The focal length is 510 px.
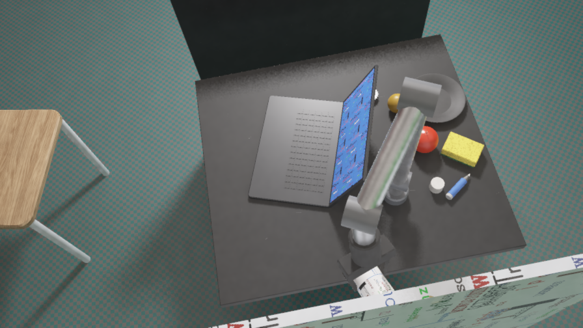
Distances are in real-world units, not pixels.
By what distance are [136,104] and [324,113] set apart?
1.16m

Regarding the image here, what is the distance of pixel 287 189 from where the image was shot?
56.33 inches

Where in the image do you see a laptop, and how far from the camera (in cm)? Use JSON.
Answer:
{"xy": [314, 148], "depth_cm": 148.3}

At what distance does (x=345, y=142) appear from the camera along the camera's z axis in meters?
1.42

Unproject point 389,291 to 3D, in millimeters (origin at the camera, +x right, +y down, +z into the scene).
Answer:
(196, 254, 1026)

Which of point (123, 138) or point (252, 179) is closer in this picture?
point (252, 179)

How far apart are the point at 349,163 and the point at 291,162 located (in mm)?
196

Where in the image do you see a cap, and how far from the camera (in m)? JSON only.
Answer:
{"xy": [436, 185], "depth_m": 1.385}

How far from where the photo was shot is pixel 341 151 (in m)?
1.43

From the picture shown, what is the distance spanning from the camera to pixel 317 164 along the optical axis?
1458 millimetres

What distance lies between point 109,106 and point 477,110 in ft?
5.39

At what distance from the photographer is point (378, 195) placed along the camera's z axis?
0.83m

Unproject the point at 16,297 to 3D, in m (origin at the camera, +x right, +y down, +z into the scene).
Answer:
(-1.063, 0.515, 1.984)

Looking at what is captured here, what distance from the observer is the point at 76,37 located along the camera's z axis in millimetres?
2567

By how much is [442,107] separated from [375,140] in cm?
22.6

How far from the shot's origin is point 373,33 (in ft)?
5.96

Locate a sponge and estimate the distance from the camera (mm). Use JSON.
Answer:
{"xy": [462, 150], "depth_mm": 1423}

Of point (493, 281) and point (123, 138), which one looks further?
point (123, 138)

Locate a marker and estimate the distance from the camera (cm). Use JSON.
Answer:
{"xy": [457, 187], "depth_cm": 138.9}

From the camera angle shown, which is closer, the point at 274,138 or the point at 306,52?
the point at 274,138

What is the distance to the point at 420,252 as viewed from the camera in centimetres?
133.5
